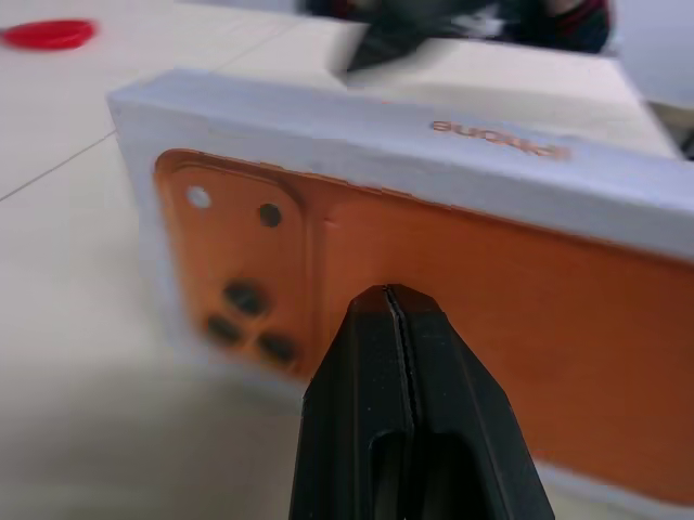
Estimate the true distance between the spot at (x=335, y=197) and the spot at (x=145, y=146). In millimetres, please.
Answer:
52
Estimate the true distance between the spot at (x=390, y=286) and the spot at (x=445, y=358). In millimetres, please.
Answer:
31
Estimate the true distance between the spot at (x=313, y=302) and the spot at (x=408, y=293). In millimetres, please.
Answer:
33
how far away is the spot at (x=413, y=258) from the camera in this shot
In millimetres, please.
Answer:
98
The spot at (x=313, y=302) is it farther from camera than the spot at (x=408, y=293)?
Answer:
yes
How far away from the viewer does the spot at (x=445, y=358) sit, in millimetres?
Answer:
66
